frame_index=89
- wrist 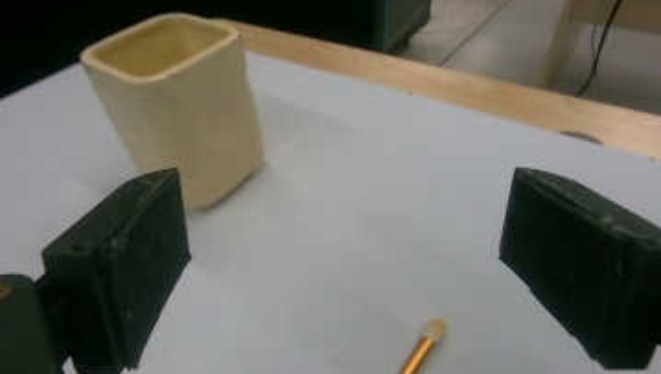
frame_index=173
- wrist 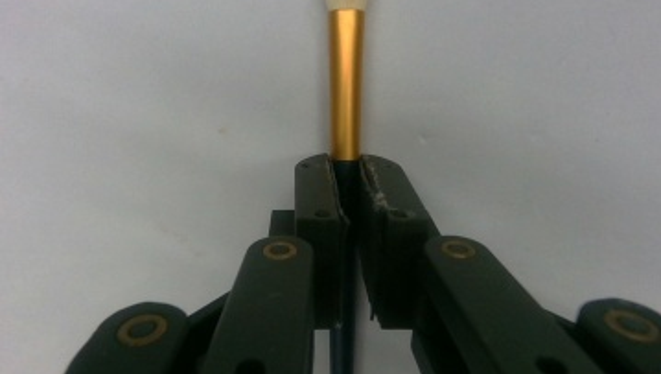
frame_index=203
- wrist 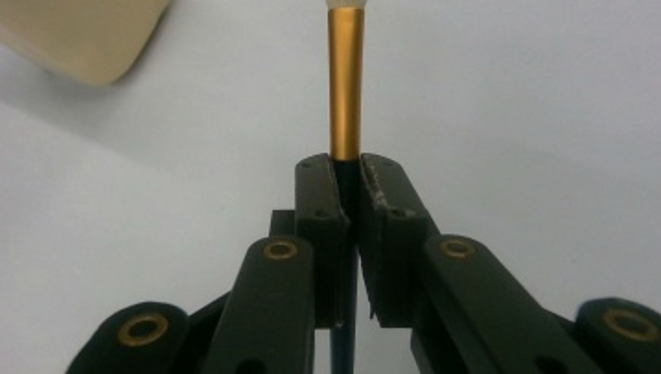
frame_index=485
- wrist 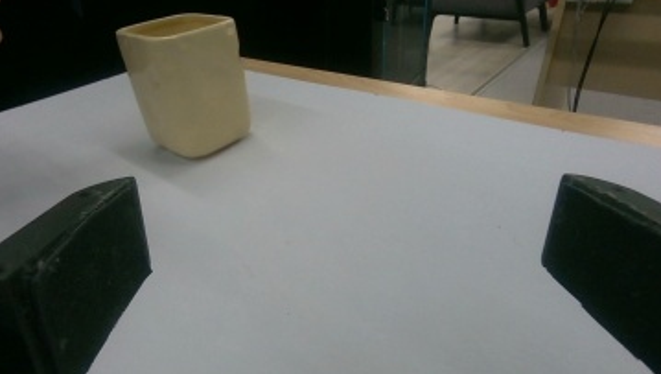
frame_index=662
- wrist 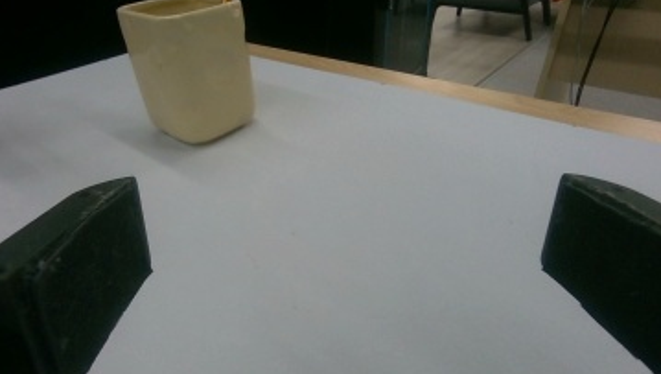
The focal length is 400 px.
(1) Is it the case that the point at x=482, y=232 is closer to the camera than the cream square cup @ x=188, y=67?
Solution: Yes
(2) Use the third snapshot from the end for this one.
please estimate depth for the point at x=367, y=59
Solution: ~19.6 centimetres
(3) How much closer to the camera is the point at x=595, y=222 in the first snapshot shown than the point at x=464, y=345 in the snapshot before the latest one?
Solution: 12.2 centimetres
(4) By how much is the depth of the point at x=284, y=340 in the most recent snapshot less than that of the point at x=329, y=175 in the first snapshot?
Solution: 12.6 centimetres
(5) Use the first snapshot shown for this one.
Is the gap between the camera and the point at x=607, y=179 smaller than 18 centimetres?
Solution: No
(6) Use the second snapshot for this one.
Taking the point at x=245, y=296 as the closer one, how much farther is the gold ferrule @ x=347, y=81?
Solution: ~3.9 centimetres
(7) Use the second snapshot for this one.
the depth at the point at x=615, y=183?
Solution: ~10.5 centimetres
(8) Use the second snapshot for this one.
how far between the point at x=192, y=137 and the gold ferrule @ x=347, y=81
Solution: ~4.4 centimetres
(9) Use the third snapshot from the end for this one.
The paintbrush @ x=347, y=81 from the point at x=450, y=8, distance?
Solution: ~13.8 centimetres
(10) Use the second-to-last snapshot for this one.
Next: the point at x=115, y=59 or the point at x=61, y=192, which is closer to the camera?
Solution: The point at x=61, y=192
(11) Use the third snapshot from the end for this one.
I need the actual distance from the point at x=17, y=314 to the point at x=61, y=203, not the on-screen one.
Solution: ~5.9 centimetres
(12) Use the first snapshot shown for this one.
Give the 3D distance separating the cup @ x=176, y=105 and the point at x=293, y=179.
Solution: ~11.3 centimetres
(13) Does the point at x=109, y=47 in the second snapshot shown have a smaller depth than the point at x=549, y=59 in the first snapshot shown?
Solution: Yes
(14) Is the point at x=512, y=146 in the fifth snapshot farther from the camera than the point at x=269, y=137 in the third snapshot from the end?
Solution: Yes
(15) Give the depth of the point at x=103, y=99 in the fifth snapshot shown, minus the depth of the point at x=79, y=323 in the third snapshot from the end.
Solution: 28.3 centimetres
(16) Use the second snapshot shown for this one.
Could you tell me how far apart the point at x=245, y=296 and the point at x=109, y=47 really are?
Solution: ~8.1 centimetres
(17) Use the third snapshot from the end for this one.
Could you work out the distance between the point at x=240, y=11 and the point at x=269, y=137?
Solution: ~8.0 centimetres
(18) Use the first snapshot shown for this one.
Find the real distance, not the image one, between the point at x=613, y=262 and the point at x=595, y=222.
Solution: ~0.8 centimetres
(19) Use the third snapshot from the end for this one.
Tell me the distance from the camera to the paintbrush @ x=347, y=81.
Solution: ~8.5 centimetres
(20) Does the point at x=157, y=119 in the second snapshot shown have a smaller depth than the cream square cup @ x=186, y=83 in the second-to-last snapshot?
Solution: Yes
